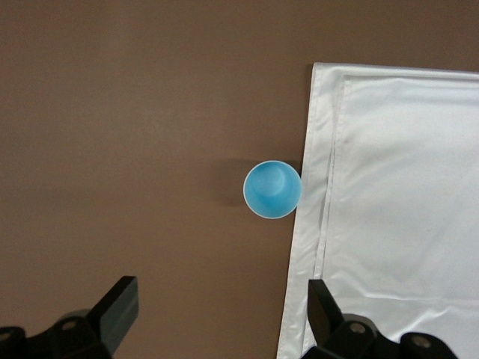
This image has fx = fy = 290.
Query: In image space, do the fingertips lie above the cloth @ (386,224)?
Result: no
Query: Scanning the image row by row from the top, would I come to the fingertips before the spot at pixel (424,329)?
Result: yes
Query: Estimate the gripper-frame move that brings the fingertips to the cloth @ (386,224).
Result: right 242 mm, down 31 mm, forward 297 mm
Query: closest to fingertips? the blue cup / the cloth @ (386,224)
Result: the blue cup
